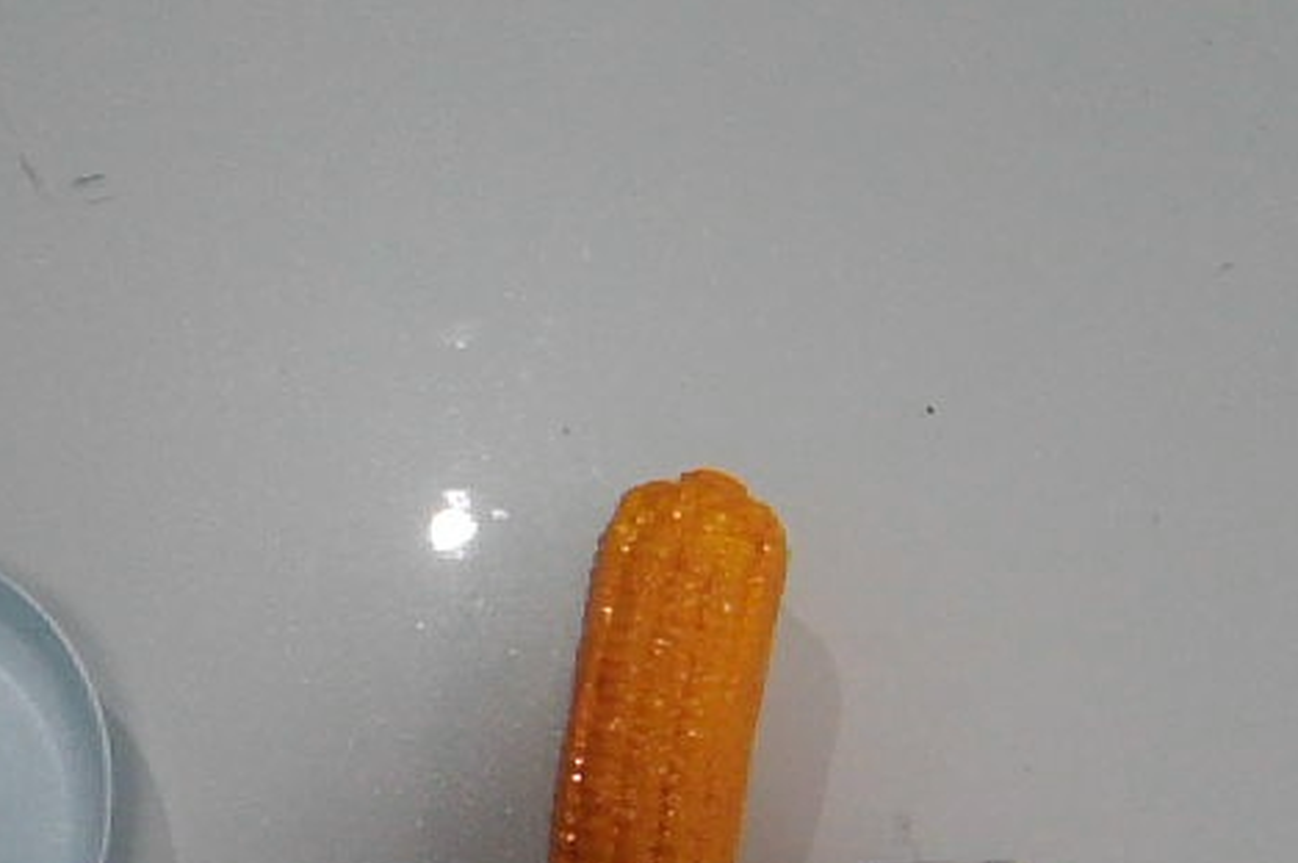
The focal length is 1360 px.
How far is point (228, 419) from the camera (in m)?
0.395
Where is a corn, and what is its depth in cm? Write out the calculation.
Pixel: (687, 568)
Edges: (564, 755), (746, 786)
Apparent size = sqrt((746 - 564)^2 + (786 - 755)^2) = 185 px
Physical size: about 4.0 cm
Depth = focal length * physical size / apparent size = 1360 * 4.0 / 185 = 29.4 cm
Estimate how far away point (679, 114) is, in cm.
42.9
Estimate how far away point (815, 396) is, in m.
0.378
